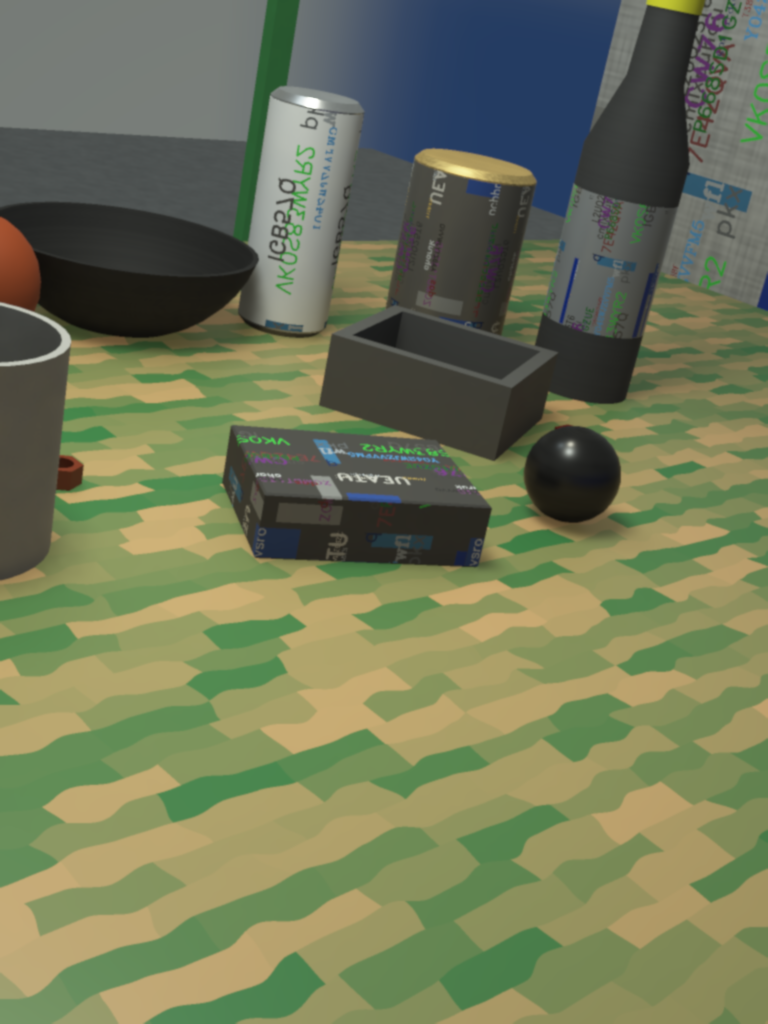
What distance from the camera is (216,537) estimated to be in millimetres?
516

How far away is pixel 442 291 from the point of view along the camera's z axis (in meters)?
0.791

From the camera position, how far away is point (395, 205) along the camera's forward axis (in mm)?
5519

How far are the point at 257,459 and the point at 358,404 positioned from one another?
15.6 centimetres

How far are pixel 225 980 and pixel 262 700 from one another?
0.121 meters

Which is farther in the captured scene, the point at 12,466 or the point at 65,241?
the point at 65,241

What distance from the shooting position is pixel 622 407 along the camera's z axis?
778 millimetres

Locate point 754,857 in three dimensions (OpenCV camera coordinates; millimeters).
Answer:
(107, 100, 389)

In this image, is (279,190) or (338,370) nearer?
(338,370)

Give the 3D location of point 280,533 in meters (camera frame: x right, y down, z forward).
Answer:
(-0.039, 0.008, 0.504)

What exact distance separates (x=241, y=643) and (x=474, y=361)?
0.321 meters

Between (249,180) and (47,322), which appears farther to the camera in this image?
(249,180)

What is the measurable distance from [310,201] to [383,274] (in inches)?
9.01

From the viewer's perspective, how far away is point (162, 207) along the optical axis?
4.645 metres

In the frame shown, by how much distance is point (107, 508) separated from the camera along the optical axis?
0.522 m

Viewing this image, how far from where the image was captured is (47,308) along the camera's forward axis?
27.86 inches

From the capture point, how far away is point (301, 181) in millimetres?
741
